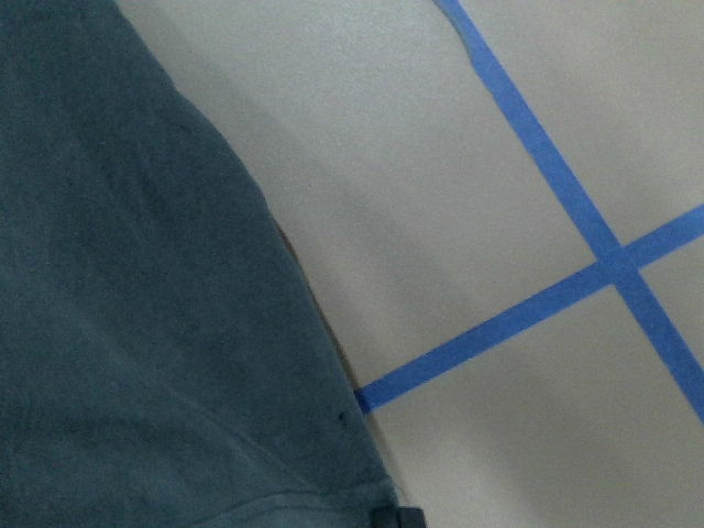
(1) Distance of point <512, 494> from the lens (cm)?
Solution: Roughly 19.2 centimeters from the viewpoint.
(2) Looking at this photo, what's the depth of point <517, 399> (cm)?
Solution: That's 19.5 centimeters.
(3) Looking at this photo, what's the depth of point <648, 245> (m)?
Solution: 0.191 meters.
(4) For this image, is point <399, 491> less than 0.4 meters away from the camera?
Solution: Yes.
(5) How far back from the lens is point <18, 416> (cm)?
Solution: Point <18, 416> sits about 20.6 centimeters away.
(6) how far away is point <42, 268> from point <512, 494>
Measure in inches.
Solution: approx 8.3 inches
